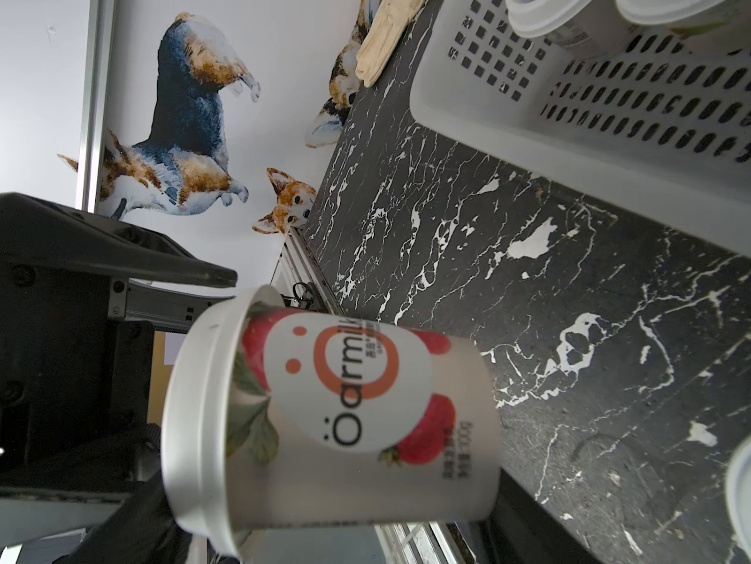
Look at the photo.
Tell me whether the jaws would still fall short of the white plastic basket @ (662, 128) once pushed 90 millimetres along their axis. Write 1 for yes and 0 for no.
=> 1
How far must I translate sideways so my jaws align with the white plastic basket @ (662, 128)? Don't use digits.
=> Two hundred eleven millimetres right.
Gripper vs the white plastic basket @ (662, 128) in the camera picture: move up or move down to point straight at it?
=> Up.
